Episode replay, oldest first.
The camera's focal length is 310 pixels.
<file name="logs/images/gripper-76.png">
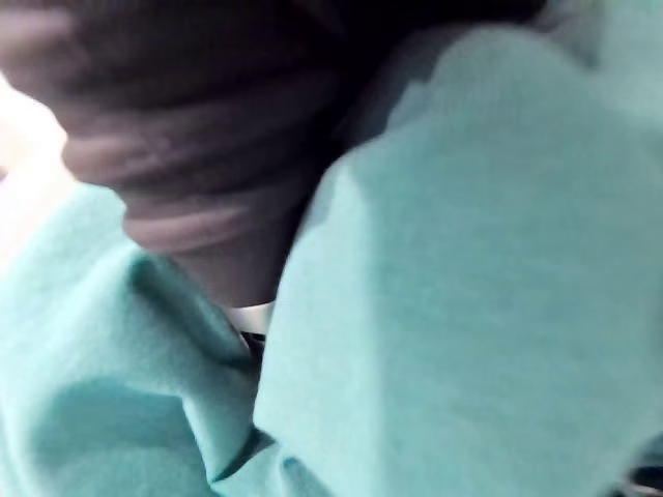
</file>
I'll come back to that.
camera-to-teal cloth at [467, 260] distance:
5.3 cm
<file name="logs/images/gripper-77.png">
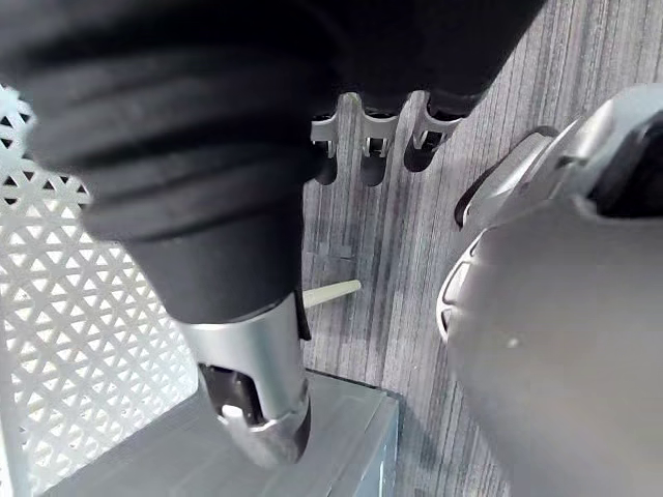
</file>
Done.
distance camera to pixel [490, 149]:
52.7 cm
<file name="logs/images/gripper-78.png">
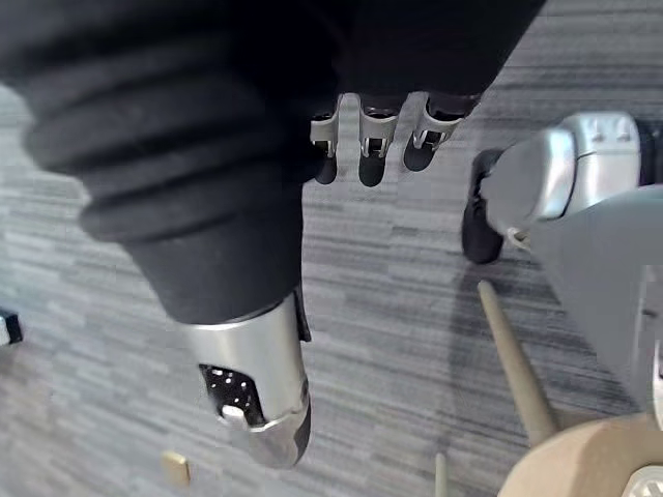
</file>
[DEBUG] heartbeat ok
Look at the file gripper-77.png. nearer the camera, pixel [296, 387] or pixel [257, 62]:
Pixel [257, 62]
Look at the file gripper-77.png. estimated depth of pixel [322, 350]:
69.7 cm
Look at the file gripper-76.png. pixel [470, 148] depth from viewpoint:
5.1 cm
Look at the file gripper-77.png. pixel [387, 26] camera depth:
5.8 cm
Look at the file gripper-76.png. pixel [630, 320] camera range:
4.7 cm
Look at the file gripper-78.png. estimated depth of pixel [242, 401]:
8.8 cm
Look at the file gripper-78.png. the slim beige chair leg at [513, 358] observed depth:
32.3 cm
